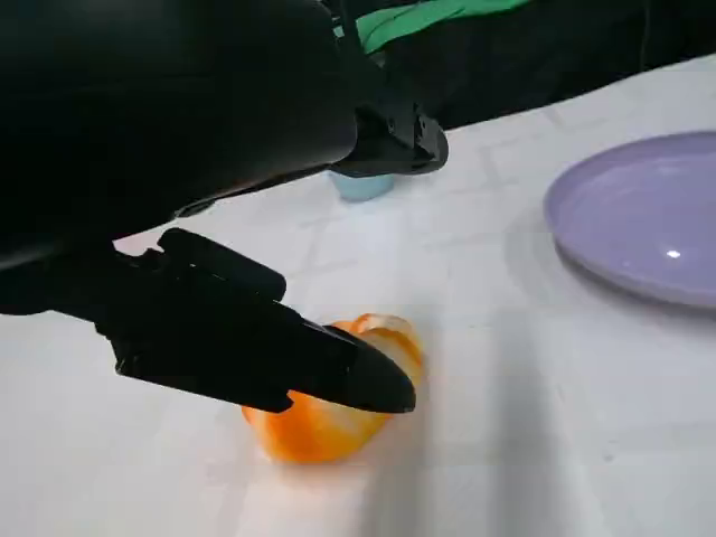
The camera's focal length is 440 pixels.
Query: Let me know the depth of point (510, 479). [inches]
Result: 7.9
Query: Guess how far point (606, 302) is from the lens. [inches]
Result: 10.5
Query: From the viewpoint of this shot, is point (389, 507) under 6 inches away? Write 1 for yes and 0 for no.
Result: 0
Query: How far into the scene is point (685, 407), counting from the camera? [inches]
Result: 8.0
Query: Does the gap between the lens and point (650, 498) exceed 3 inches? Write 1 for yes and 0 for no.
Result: 1
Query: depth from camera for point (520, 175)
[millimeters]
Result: 423
